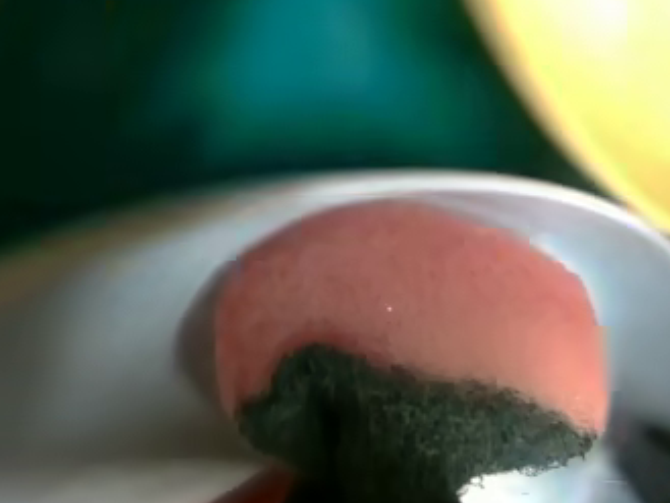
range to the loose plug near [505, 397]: not in the image
pixel of the pink sponge: [408, 328]
